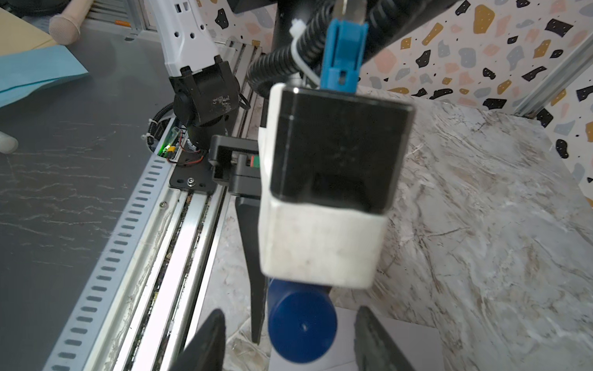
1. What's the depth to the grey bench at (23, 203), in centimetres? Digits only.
36.0
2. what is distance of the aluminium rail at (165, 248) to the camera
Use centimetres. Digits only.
36.5
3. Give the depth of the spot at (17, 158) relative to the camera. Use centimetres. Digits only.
39.0
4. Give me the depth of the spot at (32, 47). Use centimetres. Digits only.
49.8
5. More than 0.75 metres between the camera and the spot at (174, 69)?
no
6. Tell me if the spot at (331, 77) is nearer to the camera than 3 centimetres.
no
